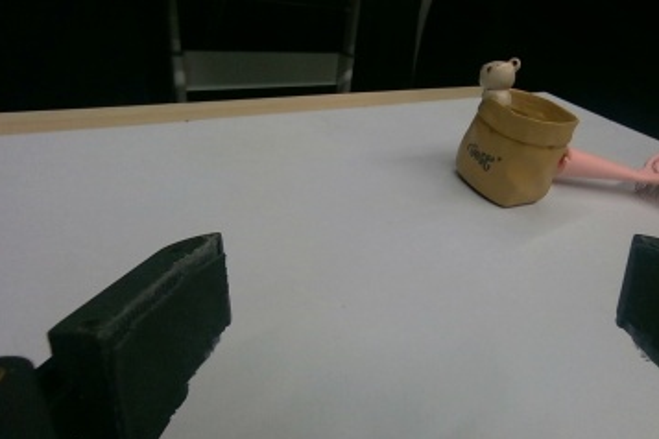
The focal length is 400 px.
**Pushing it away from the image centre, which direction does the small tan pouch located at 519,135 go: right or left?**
right

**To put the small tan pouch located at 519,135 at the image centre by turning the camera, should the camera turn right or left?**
right

